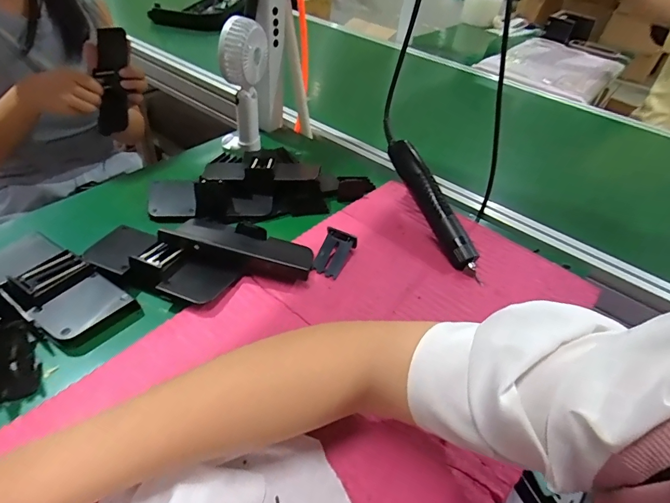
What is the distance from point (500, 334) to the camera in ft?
0.770

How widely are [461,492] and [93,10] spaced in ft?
3.012

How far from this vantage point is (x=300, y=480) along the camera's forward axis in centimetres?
29.8

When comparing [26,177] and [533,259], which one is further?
[26,177]

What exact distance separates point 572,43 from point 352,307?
55.36 inches

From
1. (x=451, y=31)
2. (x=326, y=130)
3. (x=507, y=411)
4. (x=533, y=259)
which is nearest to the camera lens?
(x=507, y=411)

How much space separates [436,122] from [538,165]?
1.084ft

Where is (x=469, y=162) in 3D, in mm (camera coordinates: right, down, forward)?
(443, -291, 1299)

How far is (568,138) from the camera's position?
103.2 centimetres

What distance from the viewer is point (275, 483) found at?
11.56 inches

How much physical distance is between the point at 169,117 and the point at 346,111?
813 mm

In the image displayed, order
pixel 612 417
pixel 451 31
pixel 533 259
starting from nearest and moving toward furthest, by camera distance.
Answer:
1. pixel 612 417
2. pixel 533 259
3. pixel 451 31

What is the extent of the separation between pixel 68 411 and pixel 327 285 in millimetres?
260

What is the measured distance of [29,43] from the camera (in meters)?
0.652

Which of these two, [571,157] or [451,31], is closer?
[571,157]

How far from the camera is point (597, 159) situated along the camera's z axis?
1053mm

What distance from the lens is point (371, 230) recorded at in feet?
1.726

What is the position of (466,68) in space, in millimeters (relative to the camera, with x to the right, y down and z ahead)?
(365, -506, 1096)

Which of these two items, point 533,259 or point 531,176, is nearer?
point 533,259

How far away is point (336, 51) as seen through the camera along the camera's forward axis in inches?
54.96

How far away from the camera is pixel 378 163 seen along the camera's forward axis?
684mm

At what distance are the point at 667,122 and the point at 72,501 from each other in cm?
145.7

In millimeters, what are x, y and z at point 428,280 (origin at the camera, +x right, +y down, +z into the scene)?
(110, 35, 467)
